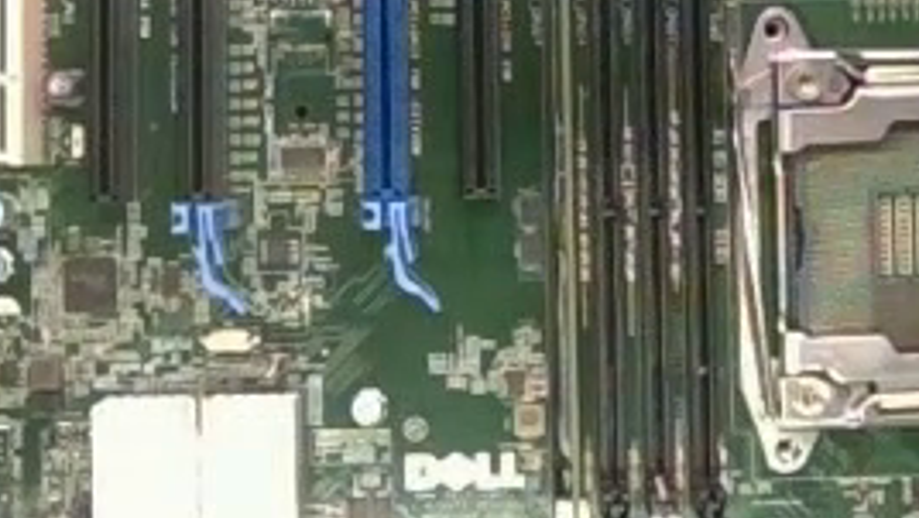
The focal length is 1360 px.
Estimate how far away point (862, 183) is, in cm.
30.2
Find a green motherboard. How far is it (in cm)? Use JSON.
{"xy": [526, 97], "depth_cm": 30.4}
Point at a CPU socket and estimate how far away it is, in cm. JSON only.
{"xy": [913, 289], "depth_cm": 30.1}
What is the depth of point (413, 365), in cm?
30.0
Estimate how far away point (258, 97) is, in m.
0.303
